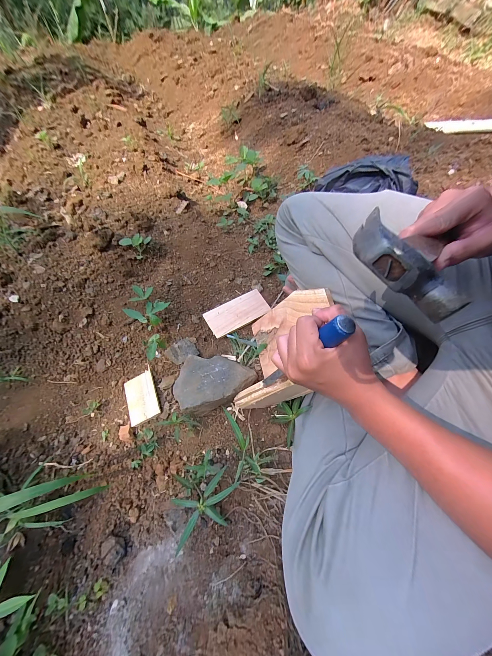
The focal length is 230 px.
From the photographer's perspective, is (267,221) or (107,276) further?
(267,221)

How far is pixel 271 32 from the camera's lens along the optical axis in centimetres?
172.6

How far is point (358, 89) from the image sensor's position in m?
1.315

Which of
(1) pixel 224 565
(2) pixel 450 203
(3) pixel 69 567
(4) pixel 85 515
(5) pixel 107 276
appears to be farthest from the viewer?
(5) pixel 107 276

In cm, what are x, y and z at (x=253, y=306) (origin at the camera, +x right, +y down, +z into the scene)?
(1.9, -5.3, 58.8)

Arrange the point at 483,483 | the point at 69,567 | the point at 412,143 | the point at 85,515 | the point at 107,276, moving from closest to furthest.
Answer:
the point at 483,483, the point at 69,567, the point at 85,515, the point at 107,276, the point at 412,143

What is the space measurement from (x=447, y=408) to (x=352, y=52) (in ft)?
6.904

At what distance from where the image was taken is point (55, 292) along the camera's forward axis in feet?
1.823

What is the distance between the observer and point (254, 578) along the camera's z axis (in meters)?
0.347

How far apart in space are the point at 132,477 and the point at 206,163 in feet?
4.269

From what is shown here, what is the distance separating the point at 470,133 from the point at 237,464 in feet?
5.005

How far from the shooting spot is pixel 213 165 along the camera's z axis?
1.117 metres

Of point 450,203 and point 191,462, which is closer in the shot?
point 450,203

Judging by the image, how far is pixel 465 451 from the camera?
202 mm

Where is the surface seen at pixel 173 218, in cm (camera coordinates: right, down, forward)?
(-21.6, -32.5, 69.5)

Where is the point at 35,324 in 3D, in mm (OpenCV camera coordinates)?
(-499, -8, 555)

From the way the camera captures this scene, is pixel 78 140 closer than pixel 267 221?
No

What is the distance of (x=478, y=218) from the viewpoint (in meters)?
0.226

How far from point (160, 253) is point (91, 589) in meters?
0.673

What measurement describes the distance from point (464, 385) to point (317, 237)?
30.7 centimetres

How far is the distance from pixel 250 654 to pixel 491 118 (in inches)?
70.78

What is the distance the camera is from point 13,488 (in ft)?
1.466

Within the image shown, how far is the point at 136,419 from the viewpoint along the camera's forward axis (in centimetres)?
50.0
